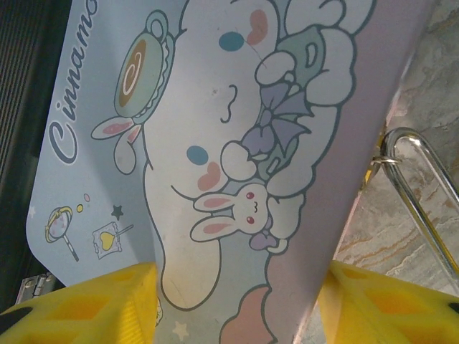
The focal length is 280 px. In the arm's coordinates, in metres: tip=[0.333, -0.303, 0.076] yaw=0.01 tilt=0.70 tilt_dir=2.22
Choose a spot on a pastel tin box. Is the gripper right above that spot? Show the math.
Pastel tin box: at (215, 129)
Spot straight below the gripper: (233, 276)
Gap right in the picture ≈ 0.000 m
Gap up in the picture ≈ 0.046 m
Picture right, in the arm's axes = (cos(yaw), sin(yaw)) = (cos(0.01), sin(0.01)) = (1.000, 0.010)
Picture up, in the arm's axes = (-sin(yaw), cos(yaw)) = (-0.010, 1.000)
Move = gap right × picture right + gap up × picture up = 0.000 × (1.000, 0.010) + 0.046 × (-0.010, 1.000) = (0.000, 0.046) m
Goal = tip + move = (0.333, -0.303) + (0.000, 0.046) = (0.333, -0.257) m
Distance to move = √(0.000² + 0.046²) = 0.046 m
Lined up (within 0.02 m)? 0.046 ≥ 0.02, so no
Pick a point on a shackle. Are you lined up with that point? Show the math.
Shackle: at (423, 193)
Spot straight below the gripper: (233, 276)
Gap right in the picture ≈ 0.061 m
Gap up in the picture ≈ 0.027 m
Picture right, in the arm's axes = (cos(yaw), sin(yaw)) = (cos(0.01), sin(0.01)) = (1.000, 0.010)
Picture up, in the arm's axes = (-sin(yaw), cos(yaw)) = (-0.010, 1.000)
Move = gap right × picture right + gap up × picture up = 0.061 × (1.000, 0.010) + 0.027 × (-0.010, 1.000) = (0.061, 0.028) m
Goal = tip + move = (0.333, -0.303) + (0.061, 0.028) = (0.394, -0.275) m
Distance to move = √(0.061² + 0.028²) = 0.067 m
Lined up (within 0.02 m)? 0.067 ≥ 0.02, so no
